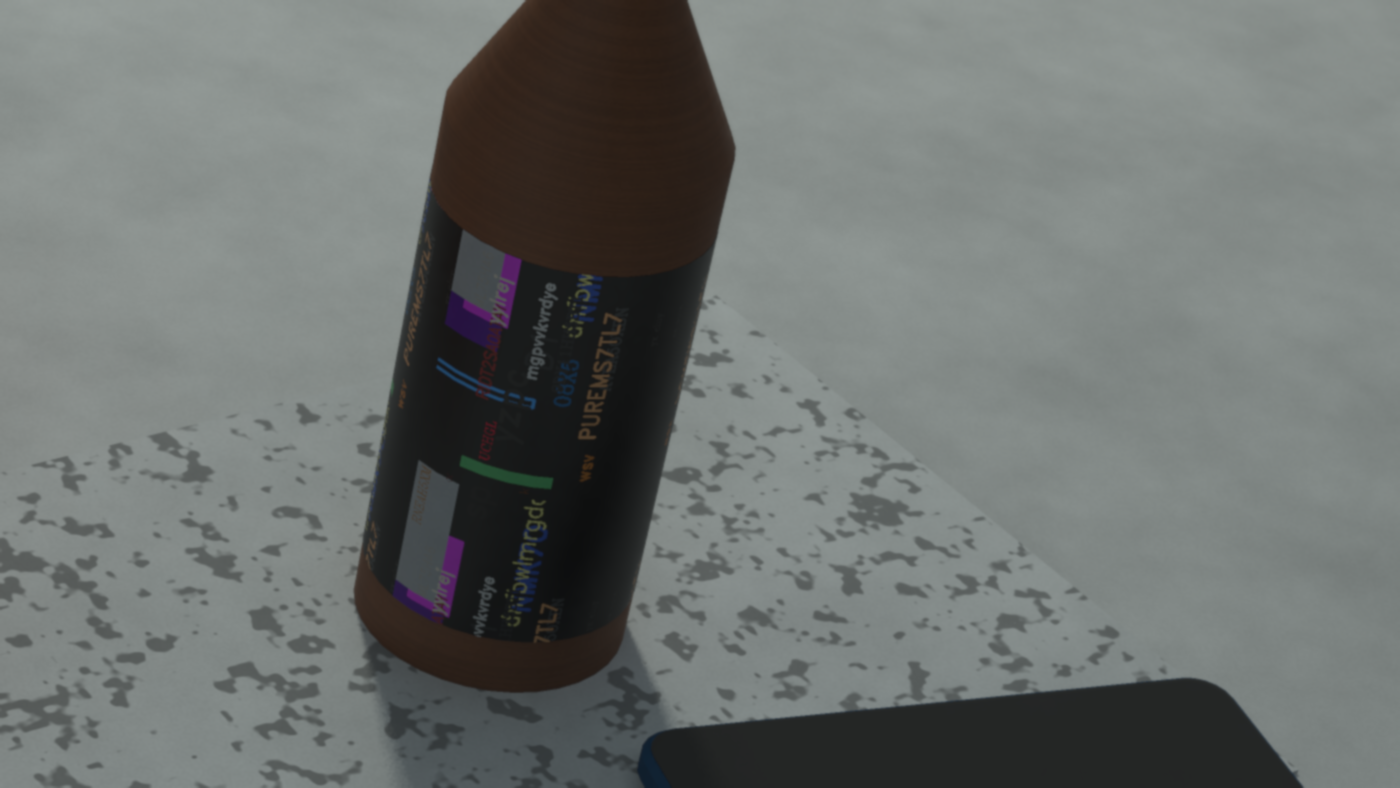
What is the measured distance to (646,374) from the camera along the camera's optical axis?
85.6cm

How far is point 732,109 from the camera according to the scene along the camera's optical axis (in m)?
1.168

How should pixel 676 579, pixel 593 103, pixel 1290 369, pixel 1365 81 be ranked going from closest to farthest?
pixel 593 103 → pixel 676 579 → pixel 1290 369 → pixel 1365 81

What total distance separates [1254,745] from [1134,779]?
0.039 metres

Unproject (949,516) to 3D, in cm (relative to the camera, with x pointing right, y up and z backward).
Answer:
(6.5, -3.2, -99.6)

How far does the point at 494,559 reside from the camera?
873mm

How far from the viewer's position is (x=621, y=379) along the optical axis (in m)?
0.852

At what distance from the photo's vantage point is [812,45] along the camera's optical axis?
121.6 cm

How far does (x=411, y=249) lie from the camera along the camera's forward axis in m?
1.059

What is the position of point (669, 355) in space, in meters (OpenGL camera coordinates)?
(-0.007, 0.009, -0.859)

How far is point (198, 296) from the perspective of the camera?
1.016 meters

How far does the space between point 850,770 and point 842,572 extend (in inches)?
3.67

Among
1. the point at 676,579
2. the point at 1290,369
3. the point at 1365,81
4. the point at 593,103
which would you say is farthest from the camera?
the point at 1365,81

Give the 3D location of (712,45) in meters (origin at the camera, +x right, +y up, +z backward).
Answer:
(0.004, 0.110, -1.202)

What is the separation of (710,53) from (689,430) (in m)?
0.224

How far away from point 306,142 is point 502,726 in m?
0.271

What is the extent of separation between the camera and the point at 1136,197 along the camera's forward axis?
1.172 metres

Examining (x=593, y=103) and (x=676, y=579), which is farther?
(x=676, y=579)

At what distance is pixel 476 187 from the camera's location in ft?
2.729

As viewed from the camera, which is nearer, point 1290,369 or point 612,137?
point 612,137

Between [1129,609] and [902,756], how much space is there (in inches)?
4.44

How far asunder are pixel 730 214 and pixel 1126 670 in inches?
8.79
